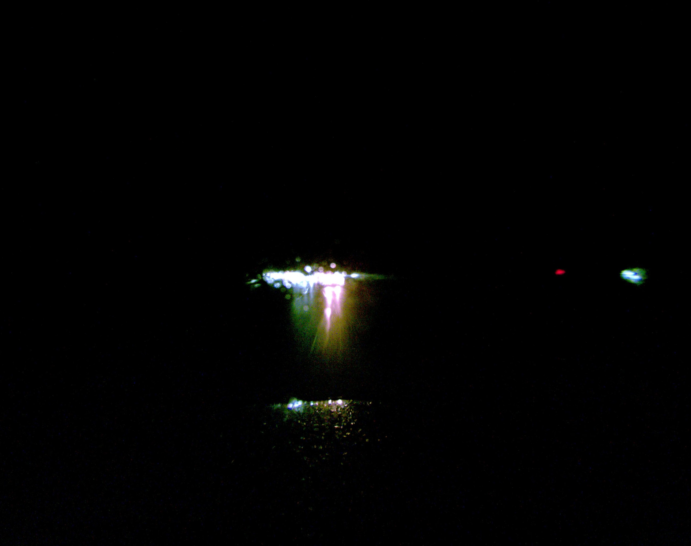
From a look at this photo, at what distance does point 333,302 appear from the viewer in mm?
13914

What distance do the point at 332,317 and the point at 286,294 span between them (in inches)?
470

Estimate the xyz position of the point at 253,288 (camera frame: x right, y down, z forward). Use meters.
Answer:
(-8.31, 1.15, 21.65)

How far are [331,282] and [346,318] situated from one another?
22300mm

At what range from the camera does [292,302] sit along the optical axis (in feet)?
49.2

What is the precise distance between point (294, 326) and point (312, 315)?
1.83 metres

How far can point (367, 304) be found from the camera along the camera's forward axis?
12.1 m

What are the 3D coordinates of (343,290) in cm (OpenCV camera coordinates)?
(-34, 137, 2270)

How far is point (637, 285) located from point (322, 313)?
2262 cm

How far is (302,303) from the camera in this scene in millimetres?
14105

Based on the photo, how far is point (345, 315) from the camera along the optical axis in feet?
31.7

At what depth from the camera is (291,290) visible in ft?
78.8

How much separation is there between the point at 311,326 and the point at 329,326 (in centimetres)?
61

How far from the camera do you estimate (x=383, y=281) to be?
33.4 metres

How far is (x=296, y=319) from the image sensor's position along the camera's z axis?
366 inches

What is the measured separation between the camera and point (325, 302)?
14.0 m

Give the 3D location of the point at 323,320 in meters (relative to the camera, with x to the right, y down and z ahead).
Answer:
(-0.85, 1.63, 8.86)
